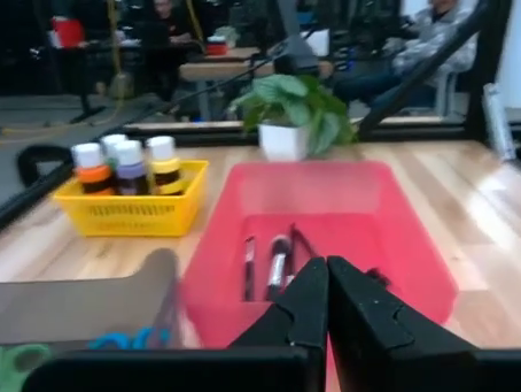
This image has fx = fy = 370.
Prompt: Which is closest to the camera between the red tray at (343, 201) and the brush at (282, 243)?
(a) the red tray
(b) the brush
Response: (b)

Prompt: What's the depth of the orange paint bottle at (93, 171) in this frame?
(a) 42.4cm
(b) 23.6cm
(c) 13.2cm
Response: (a)

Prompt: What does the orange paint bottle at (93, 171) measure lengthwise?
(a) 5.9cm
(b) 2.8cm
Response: (a)

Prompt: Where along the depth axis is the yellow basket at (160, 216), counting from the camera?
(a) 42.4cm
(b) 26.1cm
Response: (a)

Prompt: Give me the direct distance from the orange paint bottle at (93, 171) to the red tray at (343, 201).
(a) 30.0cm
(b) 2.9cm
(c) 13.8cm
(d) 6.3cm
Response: (a)

